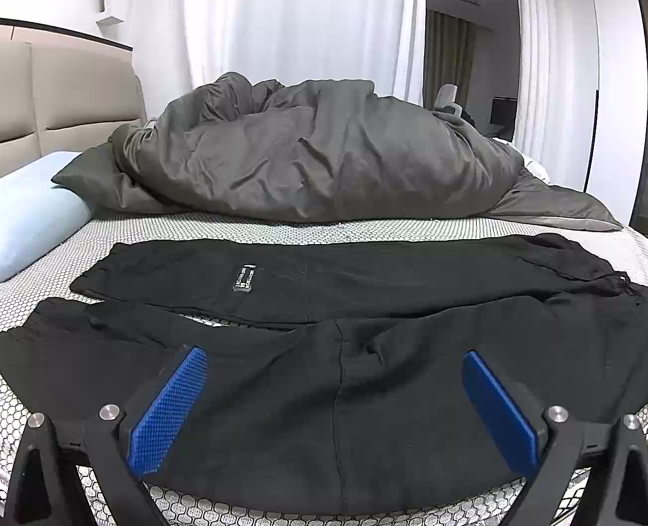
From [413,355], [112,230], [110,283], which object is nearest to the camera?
[413,355]

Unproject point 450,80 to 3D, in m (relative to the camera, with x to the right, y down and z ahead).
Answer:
(1.804, -2.651, 3.631)

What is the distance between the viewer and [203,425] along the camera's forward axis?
0.567 feet

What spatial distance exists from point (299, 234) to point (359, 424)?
434 millimetres

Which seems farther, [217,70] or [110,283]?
[217,70]

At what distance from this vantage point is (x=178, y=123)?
0.651 m

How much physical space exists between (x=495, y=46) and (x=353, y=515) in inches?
198.03

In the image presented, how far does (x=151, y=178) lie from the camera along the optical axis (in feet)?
1.897

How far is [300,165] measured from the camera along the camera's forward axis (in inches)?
24.13

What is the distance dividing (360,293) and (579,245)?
1.683ft

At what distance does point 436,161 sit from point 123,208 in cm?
70.5

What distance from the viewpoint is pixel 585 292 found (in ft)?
1.029

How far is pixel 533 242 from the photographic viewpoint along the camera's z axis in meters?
0.504

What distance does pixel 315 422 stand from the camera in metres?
0.172

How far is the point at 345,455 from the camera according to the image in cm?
15.4

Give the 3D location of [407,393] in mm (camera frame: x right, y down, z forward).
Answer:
(55, 86, 187)

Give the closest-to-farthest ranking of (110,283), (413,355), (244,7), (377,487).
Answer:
(377,487)
(413,355)
(110,283)
(244,7)

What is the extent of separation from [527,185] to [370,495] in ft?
3.157

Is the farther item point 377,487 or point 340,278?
point 340,278

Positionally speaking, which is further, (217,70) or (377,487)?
(217,70)

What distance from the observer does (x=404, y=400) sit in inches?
7.15

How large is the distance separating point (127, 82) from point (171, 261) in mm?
1610

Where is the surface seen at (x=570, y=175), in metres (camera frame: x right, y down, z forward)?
(2.131, -0.773, 1.963)
